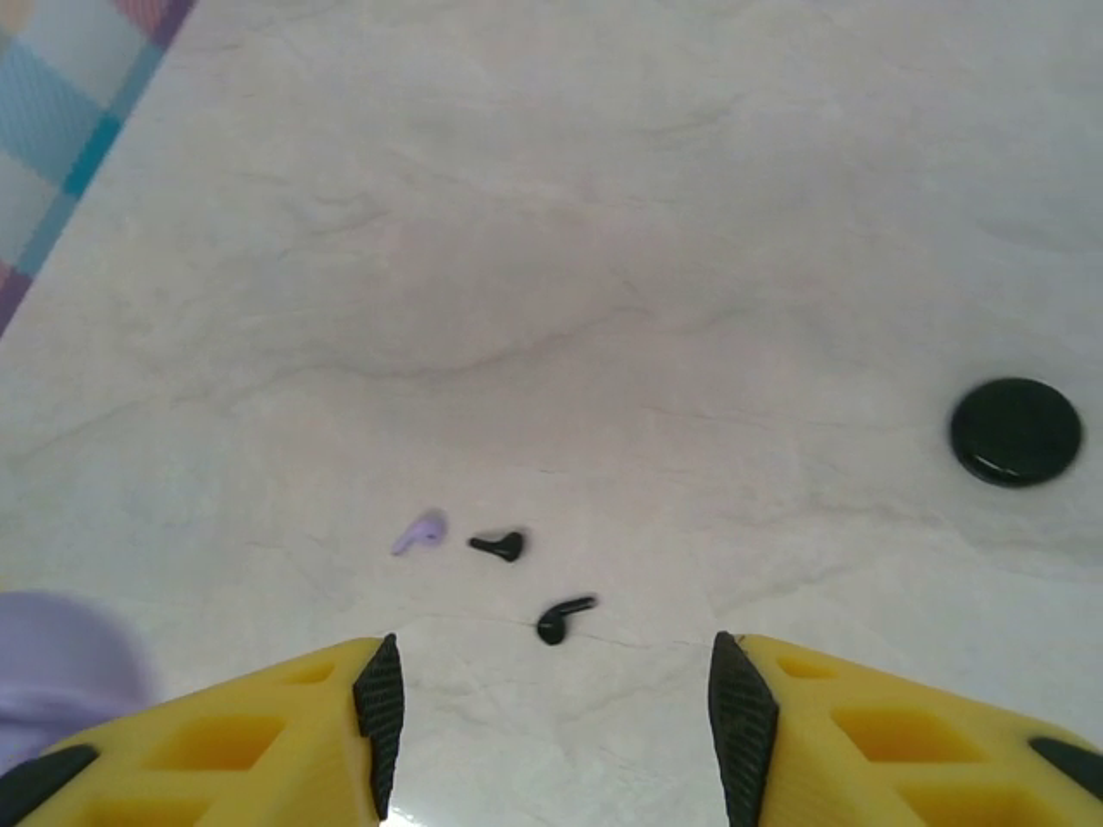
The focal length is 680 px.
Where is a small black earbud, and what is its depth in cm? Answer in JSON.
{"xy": [554, 621], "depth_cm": 33.6}
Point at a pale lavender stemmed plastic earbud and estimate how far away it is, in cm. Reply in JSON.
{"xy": [426, 529], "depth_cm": 38.1}
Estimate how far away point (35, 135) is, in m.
0.60
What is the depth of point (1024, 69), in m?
0.35
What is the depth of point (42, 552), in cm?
47.3
